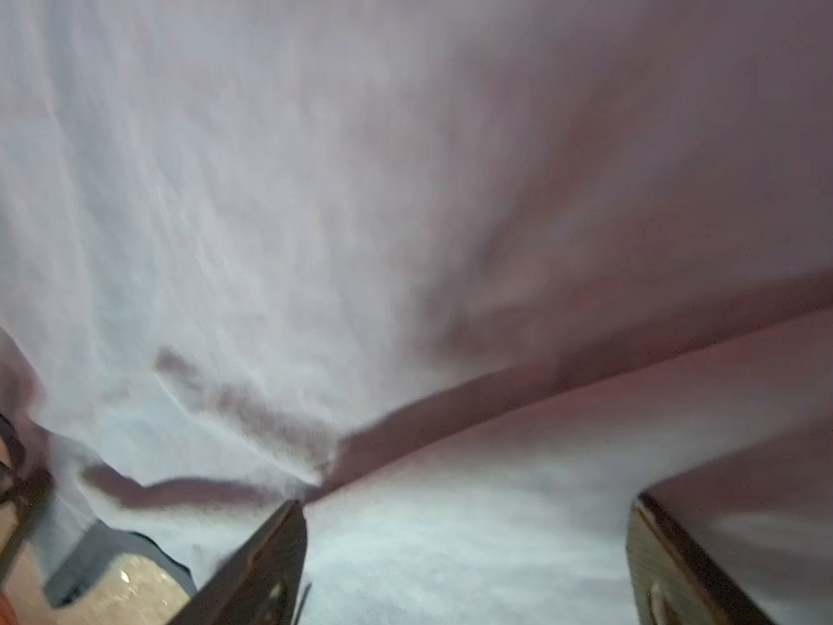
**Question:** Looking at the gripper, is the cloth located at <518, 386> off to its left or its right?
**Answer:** Should be right.

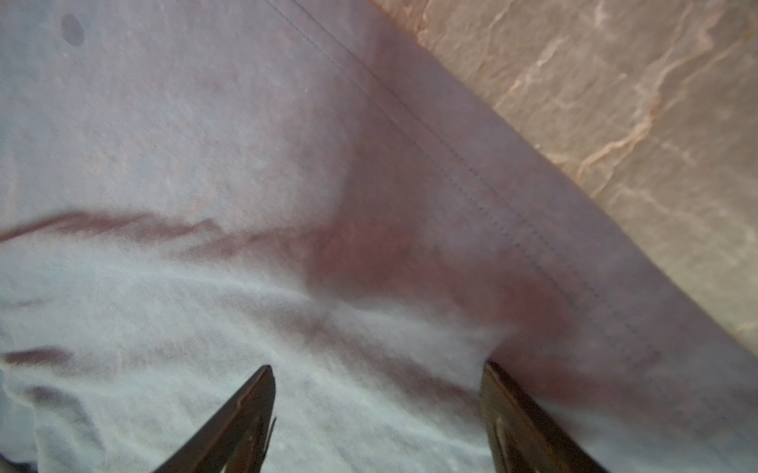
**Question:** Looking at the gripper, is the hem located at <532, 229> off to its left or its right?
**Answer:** Should be right.

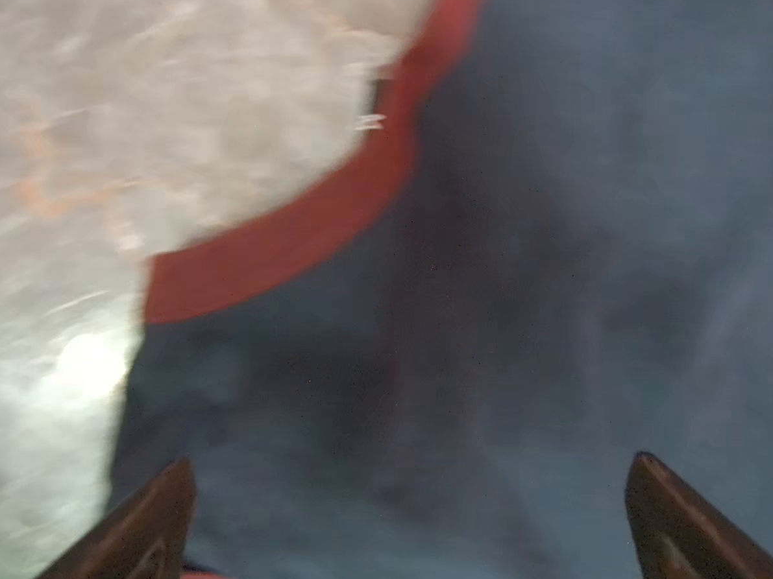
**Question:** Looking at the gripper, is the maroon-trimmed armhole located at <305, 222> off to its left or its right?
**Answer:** Should be left.

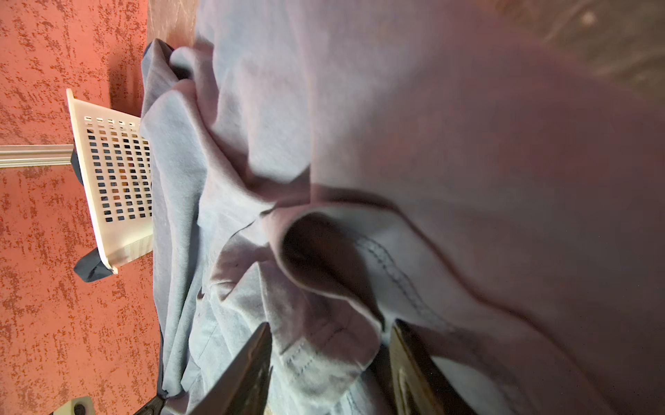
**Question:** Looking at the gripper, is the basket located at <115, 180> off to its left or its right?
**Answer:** Should be left.

